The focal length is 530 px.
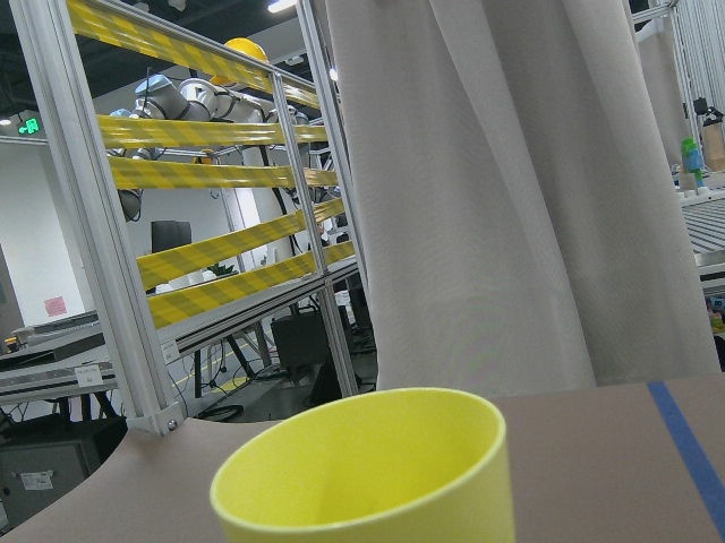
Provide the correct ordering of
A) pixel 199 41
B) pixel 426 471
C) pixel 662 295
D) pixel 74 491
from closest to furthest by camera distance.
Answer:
pixel 426 471
pixel 74 491
pixel 662 295
pixel 199 41

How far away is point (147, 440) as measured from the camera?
43.3 centimetres

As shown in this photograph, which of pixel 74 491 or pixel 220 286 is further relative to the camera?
pixel 220 286

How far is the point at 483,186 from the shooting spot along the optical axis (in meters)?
0.91

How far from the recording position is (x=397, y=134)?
0.95 m

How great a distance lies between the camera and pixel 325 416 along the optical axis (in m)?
0.17

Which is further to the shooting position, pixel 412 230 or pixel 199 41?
pixel 199 41

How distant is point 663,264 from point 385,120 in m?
0.51

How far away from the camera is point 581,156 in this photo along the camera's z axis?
0.85 m

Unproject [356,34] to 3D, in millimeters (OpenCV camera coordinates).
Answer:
(-11, -423, 927)

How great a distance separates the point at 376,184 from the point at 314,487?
2.728 ft

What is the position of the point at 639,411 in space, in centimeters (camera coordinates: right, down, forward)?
(16.1, 8.0, 30.5)

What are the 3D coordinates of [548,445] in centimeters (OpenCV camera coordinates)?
(10.4, 9.6, 29.5)

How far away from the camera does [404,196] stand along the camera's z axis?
964mm

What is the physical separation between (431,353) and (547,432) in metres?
0.68

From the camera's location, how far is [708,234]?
101.1 centimetres

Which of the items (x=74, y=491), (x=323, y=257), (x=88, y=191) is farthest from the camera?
(x=323, y=257)

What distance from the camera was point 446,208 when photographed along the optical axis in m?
0.94

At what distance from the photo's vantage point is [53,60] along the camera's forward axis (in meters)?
0.41

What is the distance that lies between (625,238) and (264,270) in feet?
4.40

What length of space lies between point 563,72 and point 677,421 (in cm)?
69.7

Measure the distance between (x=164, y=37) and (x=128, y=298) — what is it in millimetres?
1442

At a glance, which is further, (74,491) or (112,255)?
(112,255)
